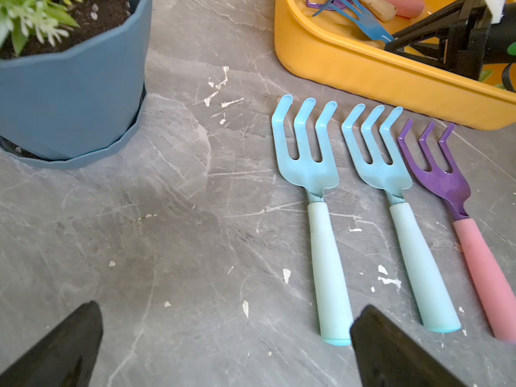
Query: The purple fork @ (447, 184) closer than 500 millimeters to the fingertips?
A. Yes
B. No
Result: A. Yes
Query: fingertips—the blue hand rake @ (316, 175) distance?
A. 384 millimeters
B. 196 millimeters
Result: B. 196 millimeters
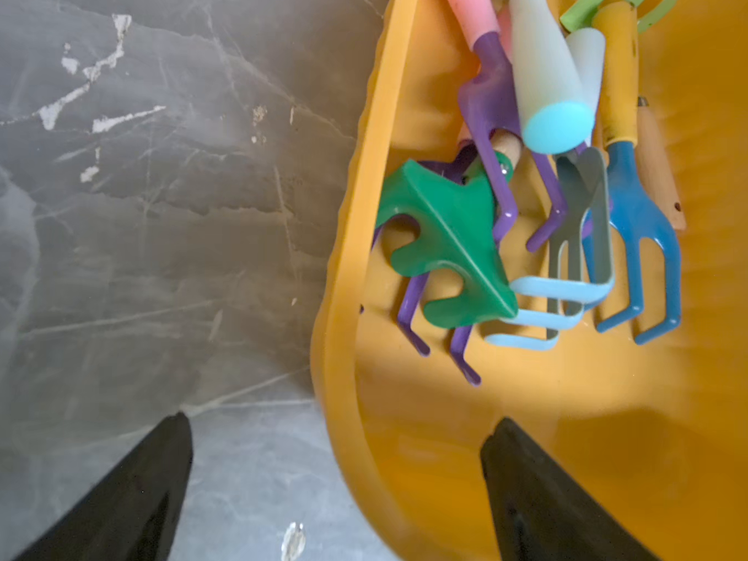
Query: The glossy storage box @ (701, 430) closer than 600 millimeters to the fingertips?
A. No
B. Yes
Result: B. Yes
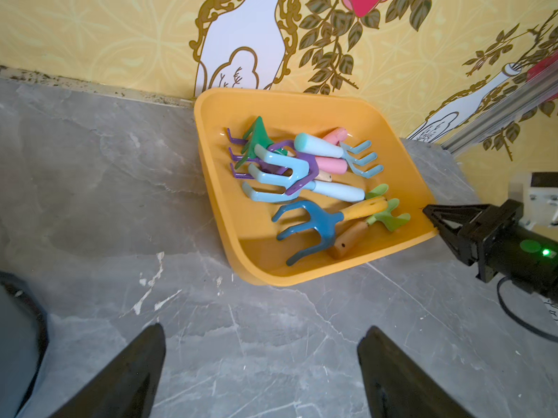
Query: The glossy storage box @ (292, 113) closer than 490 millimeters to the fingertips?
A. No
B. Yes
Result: B. Yes
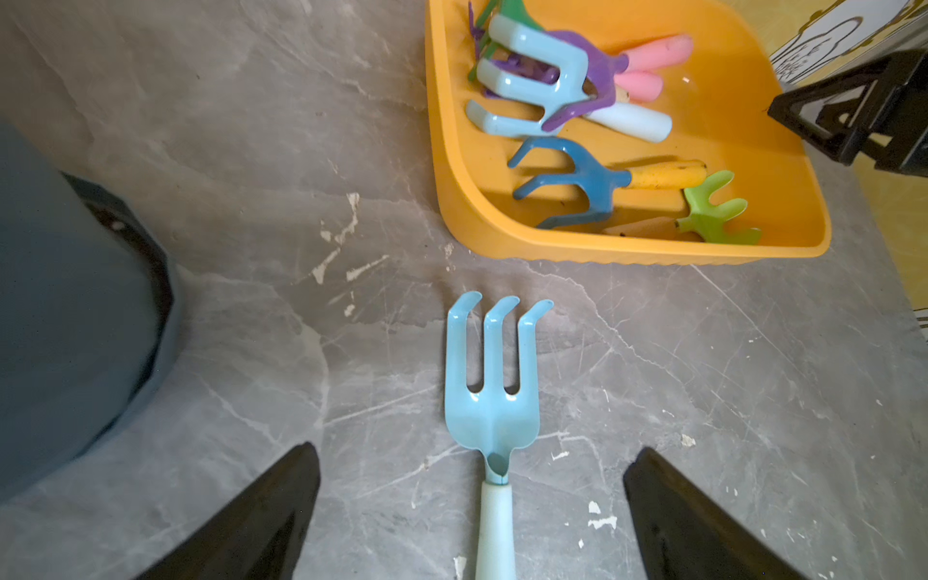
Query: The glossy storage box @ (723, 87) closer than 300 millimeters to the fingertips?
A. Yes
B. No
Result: B. No
